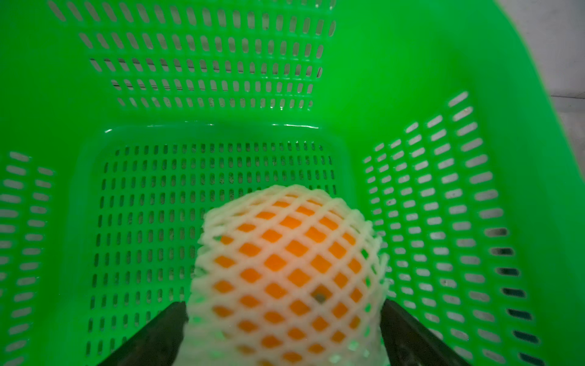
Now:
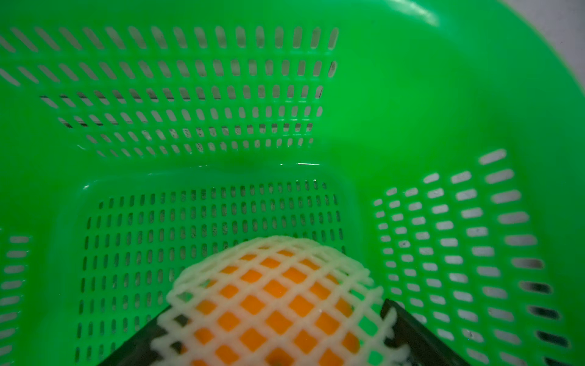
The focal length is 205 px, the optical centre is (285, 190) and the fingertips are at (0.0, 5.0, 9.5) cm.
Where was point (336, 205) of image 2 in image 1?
[330, 165]
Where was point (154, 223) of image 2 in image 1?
[166, 170]
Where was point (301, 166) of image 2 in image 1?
[301, 127]
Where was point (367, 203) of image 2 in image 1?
[359, 162]
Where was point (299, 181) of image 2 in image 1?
[298, 142]
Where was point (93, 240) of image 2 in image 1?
[110, 182]
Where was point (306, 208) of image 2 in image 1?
[304, 165]
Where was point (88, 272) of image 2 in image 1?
[105, 210]
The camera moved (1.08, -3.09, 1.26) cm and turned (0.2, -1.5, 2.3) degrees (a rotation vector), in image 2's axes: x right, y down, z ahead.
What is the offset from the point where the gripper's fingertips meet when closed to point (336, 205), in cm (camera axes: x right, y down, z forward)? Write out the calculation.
In image 1: (330, 165)
Lens distortion: small
Corrected for the turn = (330, 165) rotated by (-0.2, 1.5, -2.3) degrees = (335, 164)
Parallax in y = 164 - 205 = -41 px
Pixels from centre = 164 - 190 = -26 px
Depth = (focal length × move down - pixels from centre × move ahead) / parallax = (205 × (-3.09) - (-26) × 1.26) / (-41) = (-633.45 - (-32.76)) / (-41) = -600.69 / (-41) = 14.7 cm
Right of the camera = (x - centre x) × depth / focal length = (336 - 285) × 14.7 / 205 = 3.7 cm
Down from the camera = (y - centre y) × depth / focal length = (205 - 190) × 14.7 / 205 = 1.1 cm
From the fingertips = (right, down, depth) - fingertips = (3.7, 1.1, 14.7) - (0.0, 5.0, 9.5) = (3.7, -3.9, 5.2) cm
Between the fingers? no
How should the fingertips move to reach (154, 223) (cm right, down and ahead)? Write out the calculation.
In image 1: (166, 170)
Lens distortion: small, but non-square pixels can throw off triangulation
Depth by eye ≈ 13.1 cm
Right of the camera = (x - centre x) × depth / focal length = (154 - 285) × 13.1 / 205 = -8.4 cm
Down from the camera = (y - centre y) × depth / focal length = (223 - 190) × 13.1 / 205 = 2.1 cm
From the fingertips = (right, down, depth) - fingertips = (-8.4, 2.1, 13.1) - (0.0, 5.0, 9.5) = (-8.4, -2.9, 3.6) cm
Between the fingers? no
